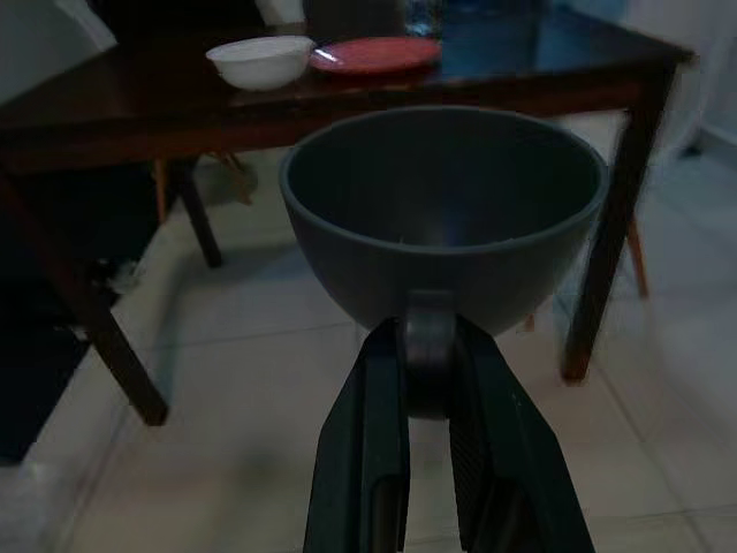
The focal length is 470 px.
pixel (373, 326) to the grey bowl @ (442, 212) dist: 2.6 in
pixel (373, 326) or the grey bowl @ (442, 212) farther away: the grey bowl @ (442, 212)
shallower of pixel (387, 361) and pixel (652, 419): pixel (387, 361)
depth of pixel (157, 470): 35.9 in
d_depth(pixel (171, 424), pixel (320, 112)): 15.2 in
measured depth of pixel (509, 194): 6.1 in
